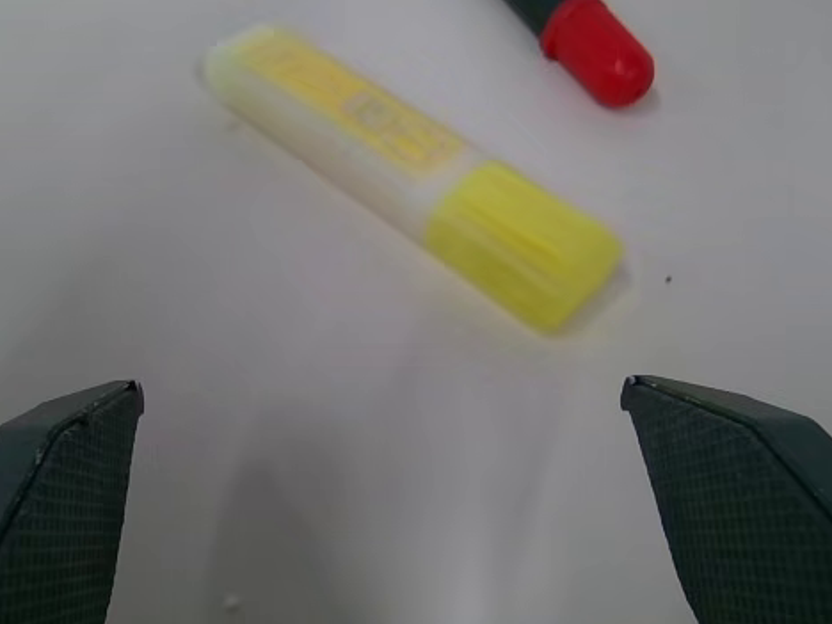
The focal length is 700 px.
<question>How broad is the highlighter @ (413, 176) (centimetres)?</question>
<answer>roughly 2.7 centimetres</answer>
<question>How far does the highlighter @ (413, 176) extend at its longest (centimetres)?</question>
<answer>roughly 11.4 centimetres</answer>
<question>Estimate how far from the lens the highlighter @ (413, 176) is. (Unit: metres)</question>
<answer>roughly 0.156 metres</answer>
